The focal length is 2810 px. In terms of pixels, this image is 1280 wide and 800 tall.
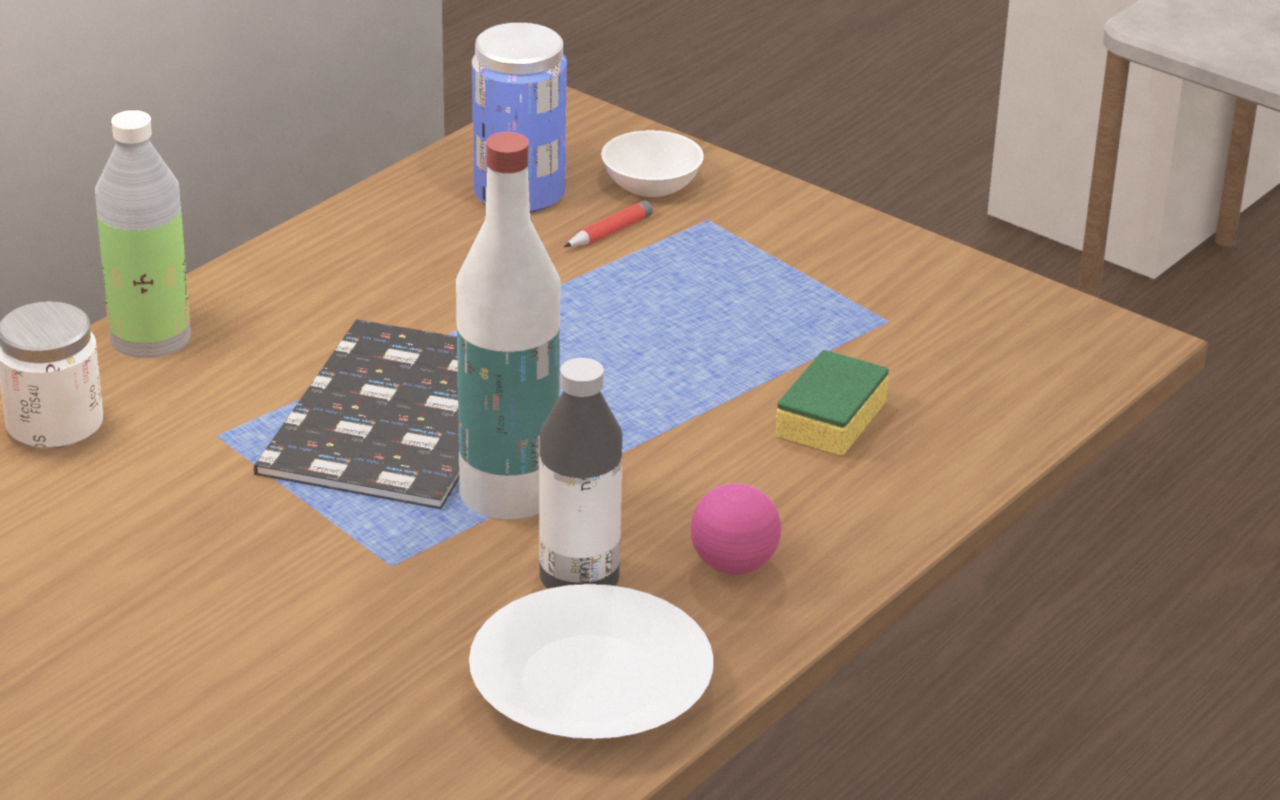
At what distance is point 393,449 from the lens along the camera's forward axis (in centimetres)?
217.8

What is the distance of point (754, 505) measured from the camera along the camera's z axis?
6.677 ft

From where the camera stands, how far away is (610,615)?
6.586 feet

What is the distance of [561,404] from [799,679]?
25.6cm

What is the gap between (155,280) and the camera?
2259 millimetres

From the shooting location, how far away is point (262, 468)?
2.159 meters

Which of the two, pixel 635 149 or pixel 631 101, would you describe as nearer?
pixel 635 149

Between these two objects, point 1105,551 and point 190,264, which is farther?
point 1105,551

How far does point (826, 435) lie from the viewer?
219.4 cm

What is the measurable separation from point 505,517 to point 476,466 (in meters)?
0.047

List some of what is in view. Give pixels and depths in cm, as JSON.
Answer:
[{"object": "plate", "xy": [591, 661], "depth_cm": 197.5}]

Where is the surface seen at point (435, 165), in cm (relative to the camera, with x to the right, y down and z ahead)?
(-18.7, -21.5, 257.6)

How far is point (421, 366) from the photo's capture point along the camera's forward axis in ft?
7.471

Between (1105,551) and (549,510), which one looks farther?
(1105,551)

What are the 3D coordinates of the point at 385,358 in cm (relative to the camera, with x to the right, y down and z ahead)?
(-20.7, -3.4, 228.6)

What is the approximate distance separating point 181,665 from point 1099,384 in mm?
793

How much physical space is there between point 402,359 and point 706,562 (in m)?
0.367

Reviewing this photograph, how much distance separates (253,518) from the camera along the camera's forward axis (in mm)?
2115
